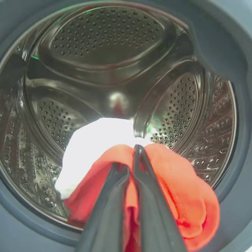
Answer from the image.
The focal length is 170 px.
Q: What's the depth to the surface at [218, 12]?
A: about 9.3 cm
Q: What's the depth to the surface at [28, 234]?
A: about 19.8 cm
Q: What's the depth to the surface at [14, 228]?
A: about 19.4 cm
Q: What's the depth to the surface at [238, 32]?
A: about 9.5 cm
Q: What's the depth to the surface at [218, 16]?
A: about 9.5 cm
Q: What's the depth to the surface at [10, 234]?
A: about 18.5 cm
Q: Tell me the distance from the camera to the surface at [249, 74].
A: about 10.9 cm
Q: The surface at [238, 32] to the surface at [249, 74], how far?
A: about 2.9 cm
